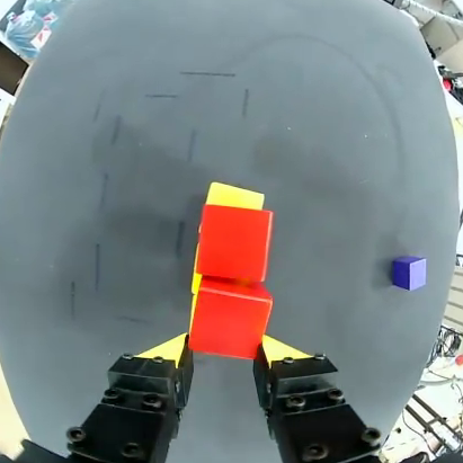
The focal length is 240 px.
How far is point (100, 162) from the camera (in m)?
0.211
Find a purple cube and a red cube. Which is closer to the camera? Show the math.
Purple cube: at (408, 269), depth ≈ 19.2 cm
Red cube: at (236, 236), depth ≈ 9.8 cm
Compare the depths: 9.8 < 19.2
Closer to the camera: red cube
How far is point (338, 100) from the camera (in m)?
0.208
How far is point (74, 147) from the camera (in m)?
0.210
